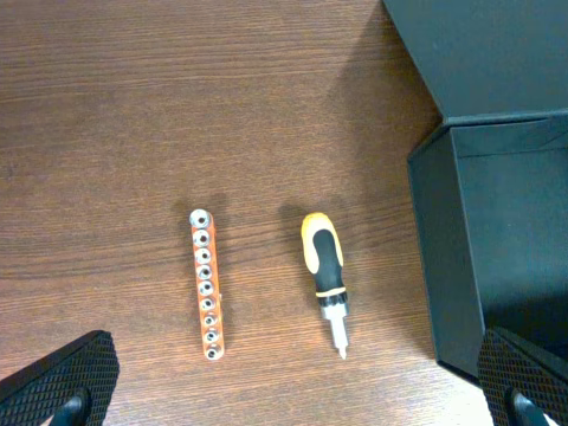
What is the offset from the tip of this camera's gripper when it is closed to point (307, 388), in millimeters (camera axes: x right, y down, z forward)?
(16, 110, 218)

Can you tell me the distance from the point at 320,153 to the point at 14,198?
26.6 cm

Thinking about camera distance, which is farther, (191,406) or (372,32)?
(372,32)

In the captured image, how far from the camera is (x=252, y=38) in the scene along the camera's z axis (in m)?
0.365

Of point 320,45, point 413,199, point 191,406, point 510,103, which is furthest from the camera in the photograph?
point 320,45

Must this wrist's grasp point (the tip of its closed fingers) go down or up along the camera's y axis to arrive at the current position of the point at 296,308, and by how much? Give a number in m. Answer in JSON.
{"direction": "down", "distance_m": 0.046}

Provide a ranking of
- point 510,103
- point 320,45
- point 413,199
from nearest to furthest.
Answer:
1. point 510,103
2. point 413,199
3. point 320,45

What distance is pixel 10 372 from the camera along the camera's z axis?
31.3 cm

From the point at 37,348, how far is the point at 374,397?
278mm

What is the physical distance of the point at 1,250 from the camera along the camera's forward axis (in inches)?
12.94

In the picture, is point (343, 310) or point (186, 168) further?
point (186, 168)

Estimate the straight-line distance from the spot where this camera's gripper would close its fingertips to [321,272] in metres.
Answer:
0.209

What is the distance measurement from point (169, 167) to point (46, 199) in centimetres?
10.7

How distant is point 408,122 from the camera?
1.157 feet

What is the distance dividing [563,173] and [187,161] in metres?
0.346

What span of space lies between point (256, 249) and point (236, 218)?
0.032 m

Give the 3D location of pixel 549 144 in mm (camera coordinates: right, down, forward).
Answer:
(238, -61, 332)

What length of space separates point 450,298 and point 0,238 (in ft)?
1.215

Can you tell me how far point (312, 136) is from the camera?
1.145 ft

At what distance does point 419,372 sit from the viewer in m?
0.316

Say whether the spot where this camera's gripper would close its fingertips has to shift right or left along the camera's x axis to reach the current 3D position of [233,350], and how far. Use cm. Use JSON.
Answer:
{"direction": "left", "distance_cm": 4.4}

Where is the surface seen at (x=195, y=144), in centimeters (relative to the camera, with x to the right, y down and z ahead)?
(-7.8, -6.1, 34.6)

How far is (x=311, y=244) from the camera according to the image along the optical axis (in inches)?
11.94

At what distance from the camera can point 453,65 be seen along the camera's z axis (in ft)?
0.989

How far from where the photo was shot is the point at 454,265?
278mm

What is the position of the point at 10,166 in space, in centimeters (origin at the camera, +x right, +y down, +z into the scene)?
(-23.7, -4.0, 34.1)
